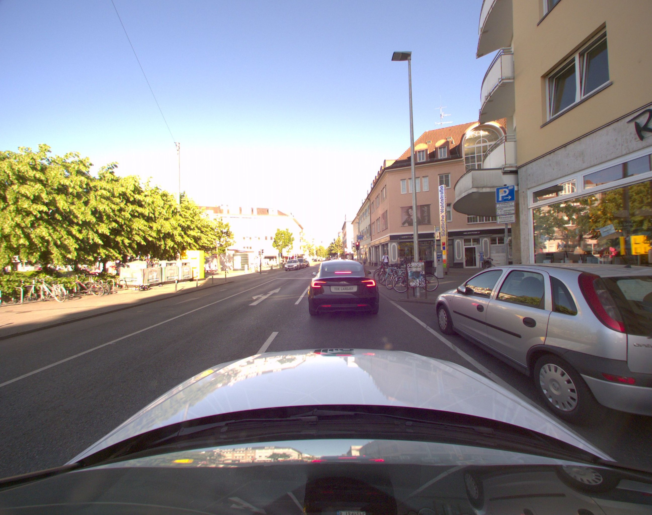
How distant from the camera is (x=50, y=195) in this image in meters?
10.6

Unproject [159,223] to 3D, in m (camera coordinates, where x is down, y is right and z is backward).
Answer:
(-2.15, -11.44, -16.29)

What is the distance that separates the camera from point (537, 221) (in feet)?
26.7

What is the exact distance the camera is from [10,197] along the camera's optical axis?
374 inches

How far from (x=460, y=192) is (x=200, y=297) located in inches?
470

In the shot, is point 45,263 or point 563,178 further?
point 45,263

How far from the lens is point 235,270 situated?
36.8m

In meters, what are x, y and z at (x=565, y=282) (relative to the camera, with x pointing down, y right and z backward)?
(0.25, 2.32, -2.41)

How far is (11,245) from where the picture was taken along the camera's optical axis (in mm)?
9646

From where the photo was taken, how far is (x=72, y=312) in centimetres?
814

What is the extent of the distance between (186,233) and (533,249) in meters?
21.6

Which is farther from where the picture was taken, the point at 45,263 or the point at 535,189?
the point at 45,263

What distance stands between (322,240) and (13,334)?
59562 mm

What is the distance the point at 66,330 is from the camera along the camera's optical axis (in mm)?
6180

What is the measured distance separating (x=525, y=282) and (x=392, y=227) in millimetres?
24964

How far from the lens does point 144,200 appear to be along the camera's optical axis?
50.0ft

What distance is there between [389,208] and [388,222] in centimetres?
170

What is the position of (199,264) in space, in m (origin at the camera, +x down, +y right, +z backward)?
(0.67, -10.56, -19.61)

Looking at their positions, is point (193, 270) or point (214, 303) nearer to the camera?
point (214, 303)

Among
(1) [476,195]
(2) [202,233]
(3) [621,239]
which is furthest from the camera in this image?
(2) [202,233]

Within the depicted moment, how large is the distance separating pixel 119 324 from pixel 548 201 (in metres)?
12.7

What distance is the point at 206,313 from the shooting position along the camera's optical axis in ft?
23.5

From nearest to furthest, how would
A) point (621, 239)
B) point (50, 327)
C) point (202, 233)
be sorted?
point (621, 239)
point (50, 327)
point (202, 233)
